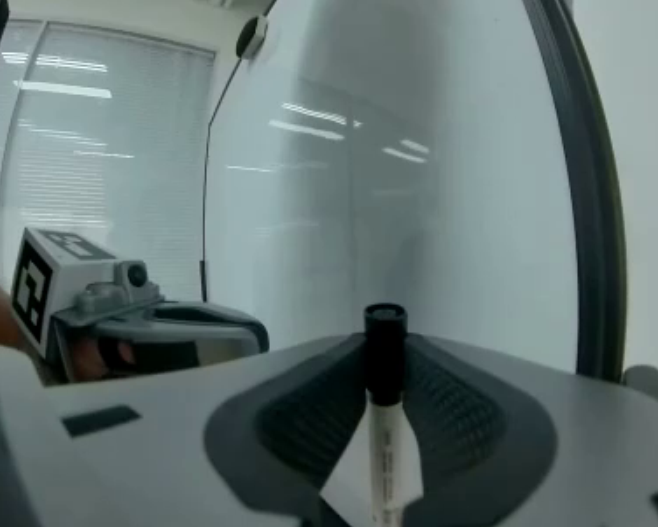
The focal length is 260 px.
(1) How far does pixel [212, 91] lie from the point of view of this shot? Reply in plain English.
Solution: 130.4 cm or so.
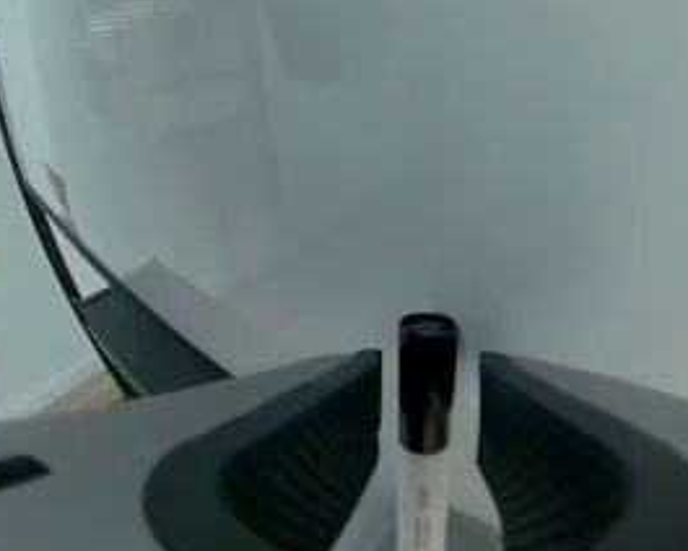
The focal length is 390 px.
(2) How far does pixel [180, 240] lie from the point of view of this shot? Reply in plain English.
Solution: 23.3 cm or so.
